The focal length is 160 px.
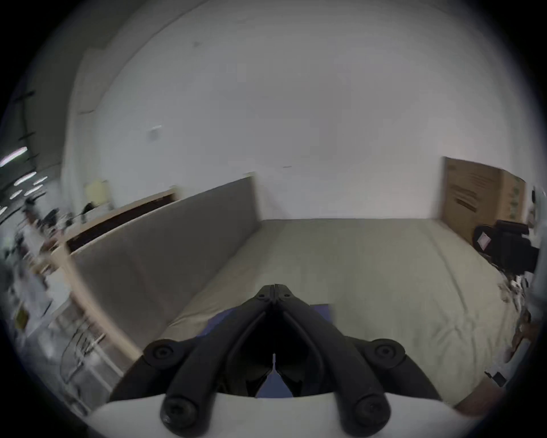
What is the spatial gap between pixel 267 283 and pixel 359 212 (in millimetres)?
853

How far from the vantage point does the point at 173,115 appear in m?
1.170

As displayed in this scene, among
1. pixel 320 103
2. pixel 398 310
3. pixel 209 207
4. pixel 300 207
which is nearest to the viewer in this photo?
pixel 398 310

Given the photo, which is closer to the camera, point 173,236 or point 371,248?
point 173,236

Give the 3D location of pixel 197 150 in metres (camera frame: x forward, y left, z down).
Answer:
(1.244, 0.669, -0.614)

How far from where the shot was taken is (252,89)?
0.937 meters

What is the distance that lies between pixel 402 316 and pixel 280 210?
40.99 inches

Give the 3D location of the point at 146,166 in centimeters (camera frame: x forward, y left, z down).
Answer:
(151.1, 155.8, -65.0)

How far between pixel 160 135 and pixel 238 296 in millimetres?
1763

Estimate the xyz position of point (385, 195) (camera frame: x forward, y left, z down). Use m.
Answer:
(0.964, -0.793, -0.175)

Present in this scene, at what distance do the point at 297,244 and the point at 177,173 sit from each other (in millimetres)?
1362

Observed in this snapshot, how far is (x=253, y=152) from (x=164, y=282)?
1018mm

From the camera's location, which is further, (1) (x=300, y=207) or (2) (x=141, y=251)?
(1) (x=300, y=207)

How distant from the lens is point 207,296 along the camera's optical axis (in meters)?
0.543

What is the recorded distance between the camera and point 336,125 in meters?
0.903

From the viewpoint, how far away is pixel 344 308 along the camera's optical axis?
1.407 ft

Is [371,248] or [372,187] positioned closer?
[371,248]

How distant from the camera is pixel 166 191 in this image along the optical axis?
1.390 meters

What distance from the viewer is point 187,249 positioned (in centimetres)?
53.7

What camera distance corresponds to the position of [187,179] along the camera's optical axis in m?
1.391

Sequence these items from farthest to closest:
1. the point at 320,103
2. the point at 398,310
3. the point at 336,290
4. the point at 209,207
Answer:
the point at 320,103
the point at 209,207
the point at 336,290
the point at 398,310

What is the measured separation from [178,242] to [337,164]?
101.9 centimetres

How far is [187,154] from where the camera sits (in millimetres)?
1289
